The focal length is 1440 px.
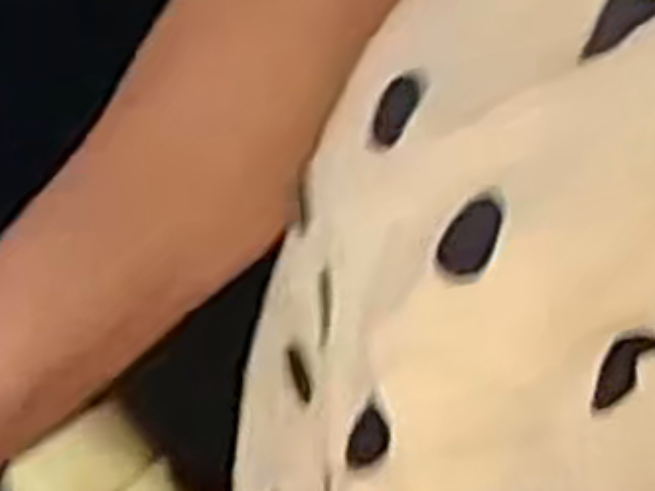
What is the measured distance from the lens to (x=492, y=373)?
0.30 meters

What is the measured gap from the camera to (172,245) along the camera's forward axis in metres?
0.40

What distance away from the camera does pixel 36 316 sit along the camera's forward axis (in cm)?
38.7

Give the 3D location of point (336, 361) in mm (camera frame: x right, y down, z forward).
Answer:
(2, 28, 346)

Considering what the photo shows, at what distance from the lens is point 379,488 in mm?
319

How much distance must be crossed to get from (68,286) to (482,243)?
0.14 meters

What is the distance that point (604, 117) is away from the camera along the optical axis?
0.933ft

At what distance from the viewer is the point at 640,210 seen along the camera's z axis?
281 mm

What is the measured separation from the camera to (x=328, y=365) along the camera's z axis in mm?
352

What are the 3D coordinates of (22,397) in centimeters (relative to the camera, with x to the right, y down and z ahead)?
(-8.2, 4.1, 38.1)

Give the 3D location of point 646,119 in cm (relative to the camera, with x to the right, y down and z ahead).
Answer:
(6.0, -2.3, 27.7)

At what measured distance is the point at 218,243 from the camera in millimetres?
409

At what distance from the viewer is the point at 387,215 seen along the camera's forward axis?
330mm
